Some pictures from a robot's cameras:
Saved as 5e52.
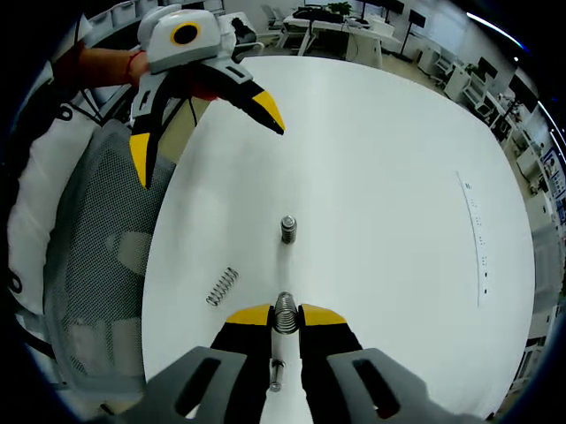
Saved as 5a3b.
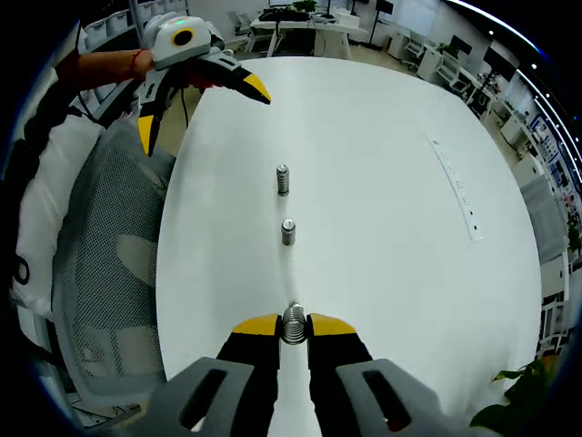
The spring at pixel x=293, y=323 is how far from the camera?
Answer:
About 10.4 cm.
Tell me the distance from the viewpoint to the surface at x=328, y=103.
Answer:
About 38.1 cm.
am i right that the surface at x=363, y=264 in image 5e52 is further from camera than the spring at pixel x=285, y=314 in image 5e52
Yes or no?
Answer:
Yes.
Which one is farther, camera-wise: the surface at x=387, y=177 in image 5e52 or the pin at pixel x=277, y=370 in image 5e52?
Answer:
The surface at x=387, y=177 in image 5e52.
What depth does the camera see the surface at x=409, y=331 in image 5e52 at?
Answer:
About 17.8 cm.
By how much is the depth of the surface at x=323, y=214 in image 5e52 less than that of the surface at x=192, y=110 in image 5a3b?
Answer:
125.9 cm.
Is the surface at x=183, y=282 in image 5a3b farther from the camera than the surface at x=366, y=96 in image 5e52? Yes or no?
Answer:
No.
